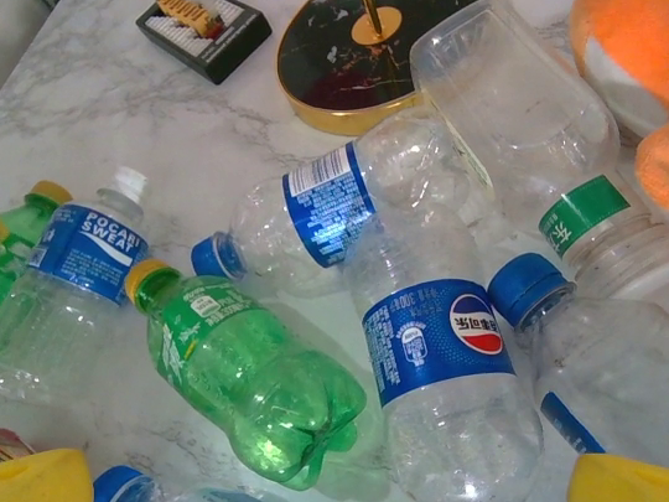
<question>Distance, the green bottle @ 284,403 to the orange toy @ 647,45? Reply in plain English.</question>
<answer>Around 20.7 centimetres.</answer>
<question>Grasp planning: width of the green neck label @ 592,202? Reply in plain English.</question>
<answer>1.8 centimetres or so.</answer>
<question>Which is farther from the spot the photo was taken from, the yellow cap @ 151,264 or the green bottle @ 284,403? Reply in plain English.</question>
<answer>The farther one is the yellow cap.</answer>
